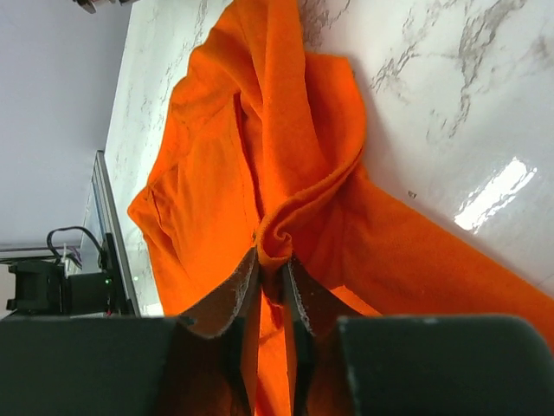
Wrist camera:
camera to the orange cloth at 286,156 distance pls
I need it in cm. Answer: 15.4 cm
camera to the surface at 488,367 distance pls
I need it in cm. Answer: 3.1 cm
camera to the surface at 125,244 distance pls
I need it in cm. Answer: 51.5 cm
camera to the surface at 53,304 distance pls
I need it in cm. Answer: 45.7 cm
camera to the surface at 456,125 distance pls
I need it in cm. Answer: 12.5 cm
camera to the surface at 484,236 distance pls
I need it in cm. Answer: 11.7 cm
